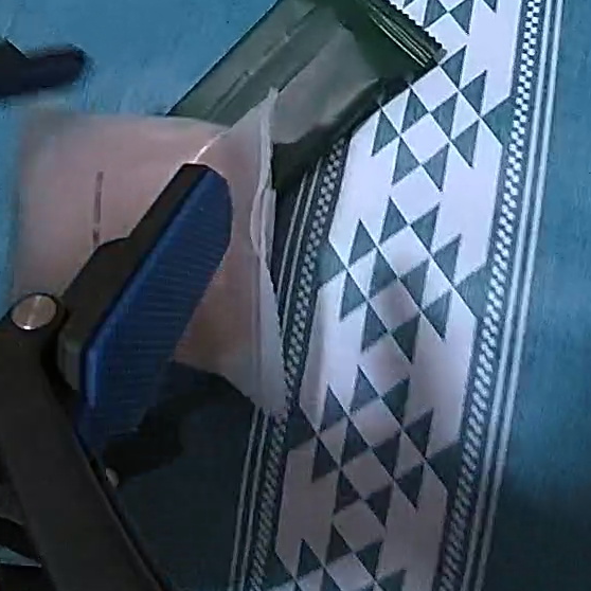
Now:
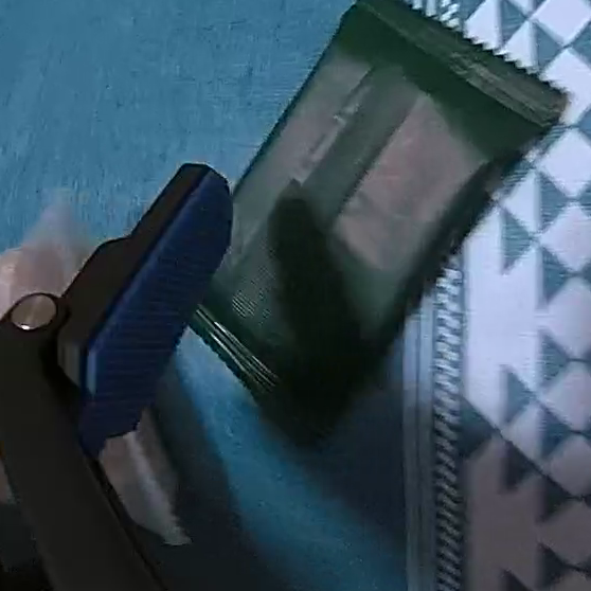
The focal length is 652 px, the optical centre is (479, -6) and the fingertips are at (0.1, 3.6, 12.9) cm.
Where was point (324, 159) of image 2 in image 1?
[269, 61]
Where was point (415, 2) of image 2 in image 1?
out of view
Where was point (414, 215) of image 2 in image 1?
[322, 108]
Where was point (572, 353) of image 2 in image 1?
[407, 219]
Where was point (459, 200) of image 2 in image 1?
[354, 102]
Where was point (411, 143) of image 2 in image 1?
[330, 59]
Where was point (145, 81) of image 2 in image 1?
out of view
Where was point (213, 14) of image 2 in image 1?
out of view
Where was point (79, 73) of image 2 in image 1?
out of view
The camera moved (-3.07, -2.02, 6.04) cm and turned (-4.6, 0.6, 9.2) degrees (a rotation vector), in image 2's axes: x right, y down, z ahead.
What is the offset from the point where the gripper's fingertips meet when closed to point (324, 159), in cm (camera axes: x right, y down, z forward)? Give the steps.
In image 1: (269, 61)
Lens distortion: small
Corrected for the turn = (269, 61) rotated by (4.6, -0.6, -9.2) degrees = (272, 42)
Shift in y = 42 - 159 = -117 px
Pixels from centre = 42 - (-6) = 48 px
Depth = (focal length * move down - pixels from centre * move ahead) / shift = (652 * (-2.02) - 48 * 6.04) / (-117) = (-1317.04 - 289.92) / (-117) = -1606.96 / (-117) = 13.7 cm
Right of the camera ~ -3.4 cm
Down from the camera ~ 3.7 cm
From the fingertips = (right, down, depth) - fingertips = (-3.4, 3.7, 13.7) - (0.1, 3.6, 12.9) = (-3.5, 0.1, 0.8) cm
Is that point where the fingertips would close? maybe
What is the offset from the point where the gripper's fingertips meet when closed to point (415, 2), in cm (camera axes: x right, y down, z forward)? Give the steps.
In image 1: out of view, so can't triangulate
Estimated depth ~ 15.3 cm
Right of the camera = (x - centre x) * depth / focal length = (415 - 479) * 15.3 / 652 = -1.5 cm
Down from the camera = (y - centre y) * depth / focal length = (2 - (-6)) * 15.3 / 652 = 0.2 cm
From the fingertips = (right, down, depth) - fingertips = (-1.5, 0.2, 15.3) - (0.1, 3.6, 12.9) = (-1.6, -3.4, 2.4) cm
Is that point where the fingertips would close? no
